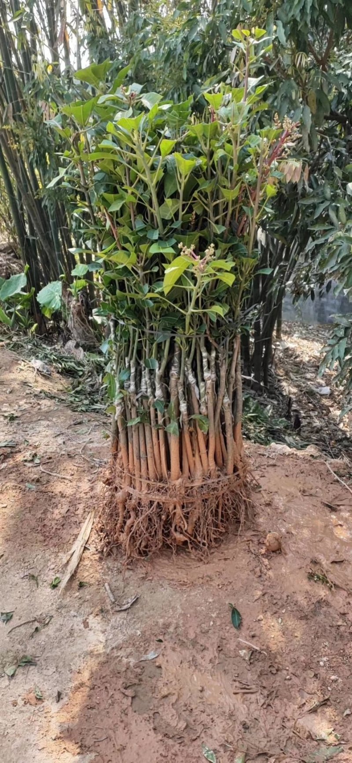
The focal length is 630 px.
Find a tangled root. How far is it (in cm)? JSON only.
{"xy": [171, 513], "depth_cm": 155.3}
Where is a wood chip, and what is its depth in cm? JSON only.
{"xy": [76, 550], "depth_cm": 166.6}
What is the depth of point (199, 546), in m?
1.603
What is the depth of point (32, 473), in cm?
203.4
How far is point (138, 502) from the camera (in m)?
1.574
